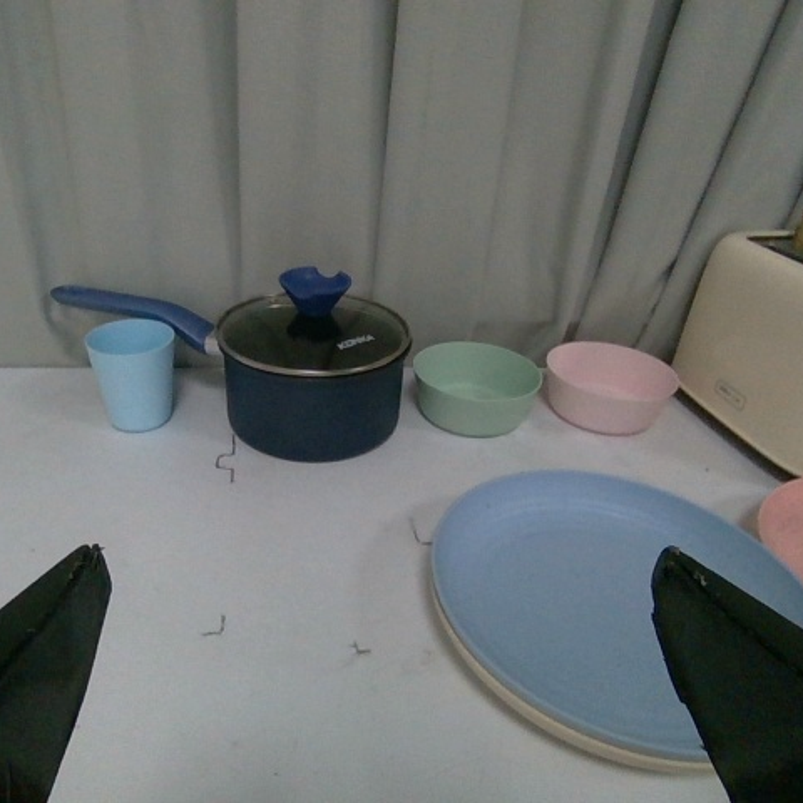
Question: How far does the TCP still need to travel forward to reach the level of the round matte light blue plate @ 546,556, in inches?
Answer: Roughly 10.6 inches ahead of the tips.

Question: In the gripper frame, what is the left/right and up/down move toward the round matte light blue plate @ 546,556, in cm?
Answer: You'd move 15.6 centimetres to the right and 24.5 centimetres down.

